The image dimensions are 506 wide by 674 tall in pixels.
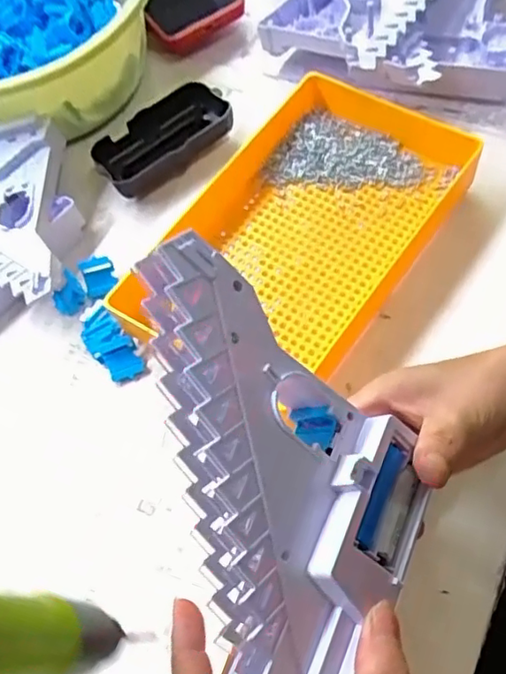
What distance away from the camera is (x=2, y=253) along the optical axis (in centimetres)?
44.3

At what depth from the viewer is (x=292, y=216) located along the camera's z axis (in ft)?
1.48

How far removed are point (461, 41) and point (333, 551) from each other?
446 mm

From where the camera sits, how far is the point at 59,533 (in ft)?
1.18

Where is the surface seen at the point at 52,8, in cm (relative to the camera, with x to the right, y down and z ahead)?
(-15.7, -25.5, 57.2)

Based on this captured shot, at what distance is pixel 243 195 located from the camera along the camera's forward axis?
1.535 feet

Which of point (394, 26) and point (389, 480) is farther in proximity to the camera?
point (394, 26)

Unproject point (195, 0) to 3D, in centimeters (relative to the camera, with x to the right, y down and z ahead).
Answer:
(-4.6, -29.6, 63.0)

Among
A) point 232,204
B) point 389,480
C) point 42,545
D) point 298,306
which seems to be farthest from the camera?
point 232,204

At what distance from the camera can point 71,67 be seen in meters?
0.50

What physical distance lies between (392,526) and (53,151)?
1.267 ft

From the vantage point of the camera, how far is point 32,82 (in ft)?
1.61

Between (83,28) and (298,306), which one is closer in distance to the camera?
(298,306)

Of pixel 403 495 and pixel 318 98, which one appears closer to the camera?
pixel 403 495

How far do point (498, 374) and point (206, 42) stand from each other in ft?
1.34

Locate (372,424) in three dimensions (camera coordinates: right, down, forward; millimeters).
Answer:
(56, 42, 263)

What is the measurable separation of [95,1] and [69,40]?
66 millimetres

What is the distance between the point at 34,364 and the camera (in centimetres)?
43.8

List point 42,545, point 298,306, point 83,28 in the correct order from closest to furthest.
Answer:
point 42,545
point 298,306
point 83,28

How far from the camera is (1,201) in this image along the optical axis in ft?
1.54

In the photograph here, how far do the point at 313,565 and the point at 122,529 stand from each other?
172 millimetres

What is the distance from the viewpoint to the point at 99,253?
0.47 meters

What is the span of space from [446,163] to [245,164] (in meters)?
0.15
